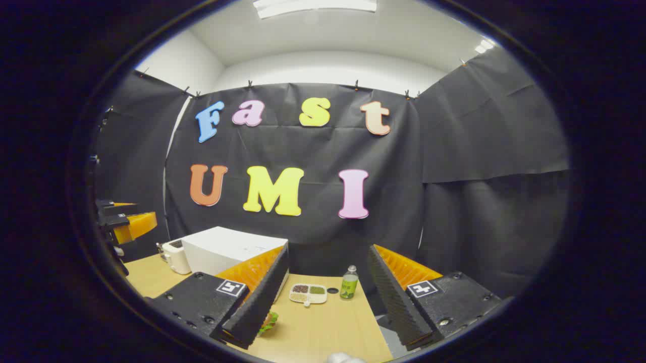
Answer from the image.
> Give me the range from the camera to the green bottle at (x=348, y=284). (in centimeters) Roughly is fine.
Approximately 51 cm
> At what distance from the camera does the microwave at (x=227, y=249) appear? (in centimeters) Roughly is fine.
Approximately 50 cm
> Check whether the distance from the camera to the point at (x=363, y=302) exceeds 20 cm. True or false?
True
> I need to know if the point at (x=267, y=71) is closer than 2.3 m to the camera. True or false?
True
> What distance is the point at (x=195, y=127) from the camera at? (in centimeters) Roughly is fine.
Approximately 94 cm
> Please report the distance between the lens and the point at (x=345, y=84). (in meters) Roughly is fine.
Approximately 0.99 m
